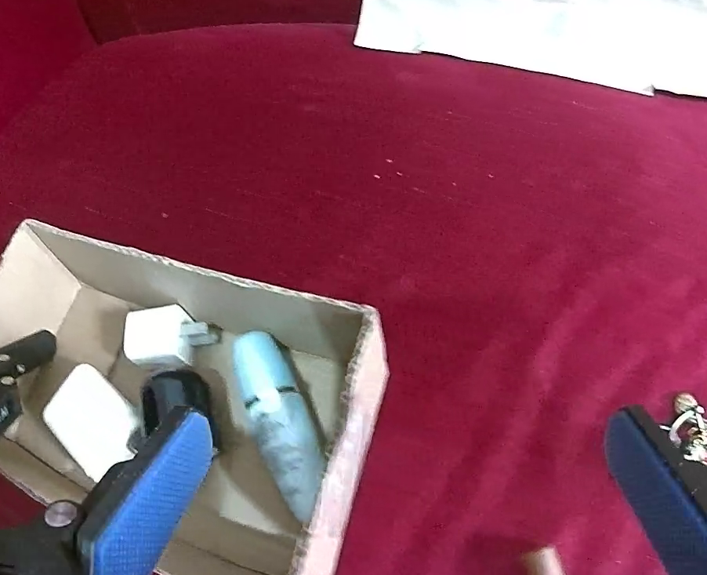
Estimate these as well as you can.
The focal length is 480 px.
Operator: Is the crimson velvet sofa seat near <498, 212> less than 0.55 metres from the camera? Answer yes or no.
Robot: yes
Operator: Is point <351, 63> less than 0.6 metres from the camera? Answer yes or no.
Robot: yes
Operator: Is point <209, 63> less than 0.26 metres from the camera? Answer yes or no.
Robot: no
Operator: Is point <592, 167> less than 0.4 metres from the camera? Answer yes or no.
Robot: yes
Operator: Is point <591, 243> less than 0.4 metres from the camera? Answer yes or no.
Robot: yes
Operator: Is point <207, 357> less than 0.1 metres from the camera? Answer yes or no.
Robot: no
